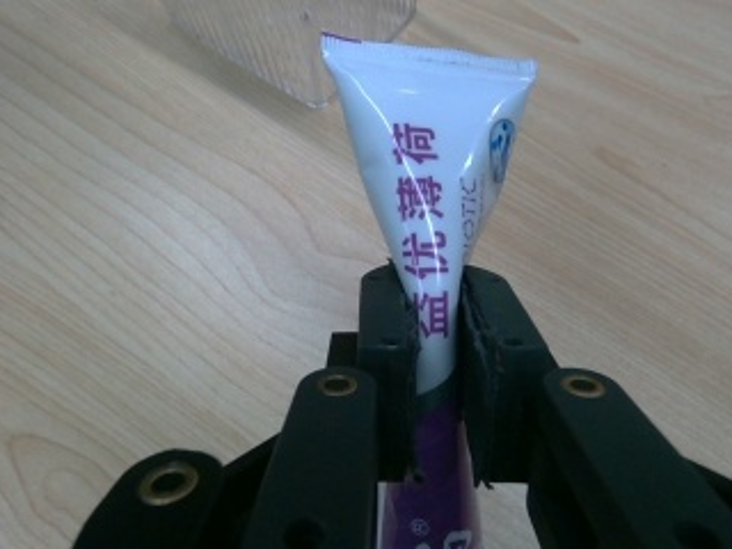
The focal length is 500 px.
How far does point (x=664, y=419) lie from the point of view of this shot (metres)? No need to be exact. roughly 0.17 m
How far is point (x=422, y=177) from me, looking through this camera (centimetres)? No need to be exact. roughly 8 cm
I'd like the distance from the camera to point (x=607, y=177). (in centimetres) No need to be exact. roughly 21 cm
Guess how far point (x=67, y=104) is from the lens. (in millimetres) roughly 234 mm
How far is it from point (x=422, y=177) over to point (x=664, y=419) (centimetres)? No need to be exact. roughly 15 cm
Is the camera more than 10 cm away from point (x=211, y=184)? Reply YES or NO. YES
